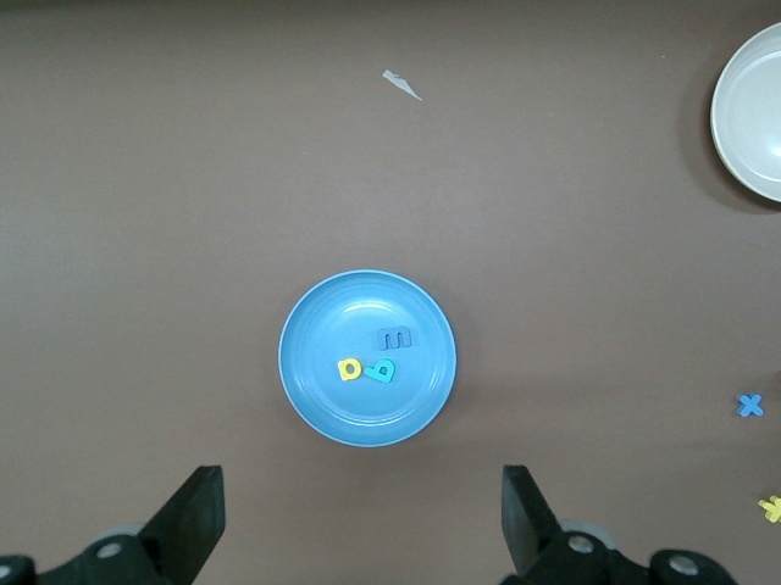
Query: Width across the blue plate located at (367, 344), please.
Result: 19.7 centimetres.
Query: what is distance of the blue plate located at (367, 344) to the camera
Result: 54.3 centimetres.
